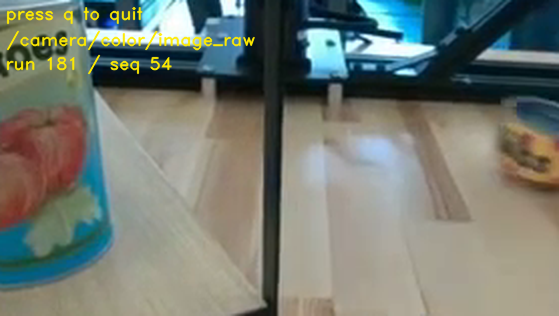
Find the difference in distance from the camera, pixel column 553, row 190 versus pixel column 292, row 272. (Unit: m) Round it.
0.09m
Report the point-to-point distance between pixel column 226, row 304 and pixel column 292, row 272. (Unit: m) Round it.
0.10m
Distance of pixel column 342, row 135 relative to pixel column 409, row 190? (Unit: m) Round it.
0.09m
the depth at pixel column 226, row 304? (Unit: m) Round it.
0.24m
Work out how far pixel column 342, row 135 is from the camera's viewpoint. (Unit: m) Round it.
0.50m
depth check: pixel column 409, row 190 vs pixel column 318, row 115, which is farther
Pixel column 318, row 115
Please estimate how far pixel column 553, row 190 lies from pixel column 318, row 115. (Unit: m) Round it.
0.20m
